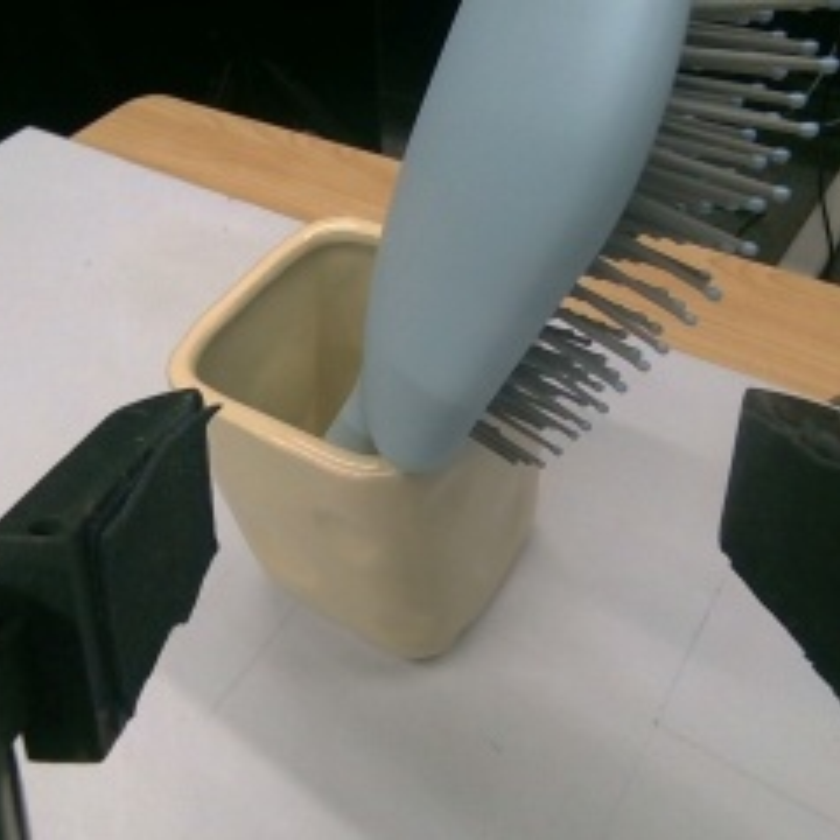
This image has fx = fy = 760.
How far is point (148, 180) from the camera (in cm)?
46.4
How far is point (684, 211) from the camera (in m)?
0.110
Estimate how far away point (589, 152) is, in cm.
8.7
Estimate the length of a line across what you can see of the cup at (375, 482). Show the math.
Real size ≈ 12.3 cm
Edges: (244, 278), (467, 625)
Size in the image = √((467 - 244)² + (625 - 278)²) = 412 px
